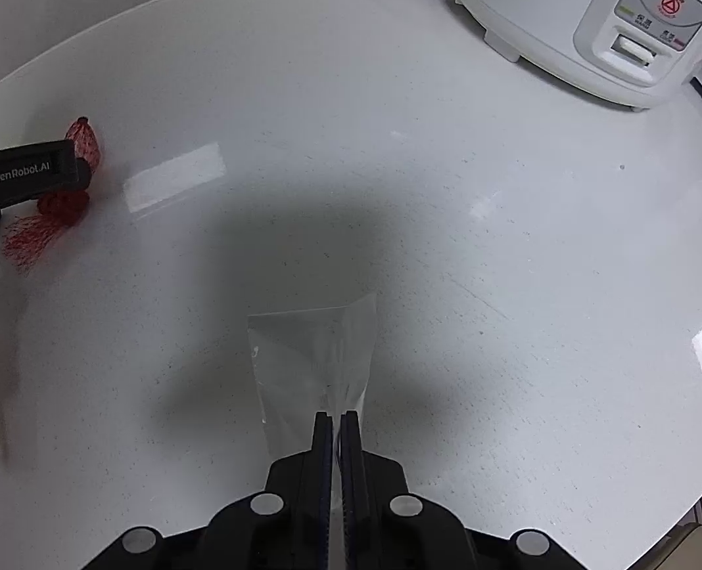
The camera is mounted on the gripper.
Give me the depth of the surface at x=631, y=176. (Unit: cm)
Looks like 23.4 centimetres.

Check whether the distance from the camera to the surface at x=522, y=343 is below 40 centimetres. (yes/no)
Yes.

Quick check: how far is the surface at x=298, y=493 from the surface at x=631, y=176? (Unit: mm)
About 292 millimetres apart.

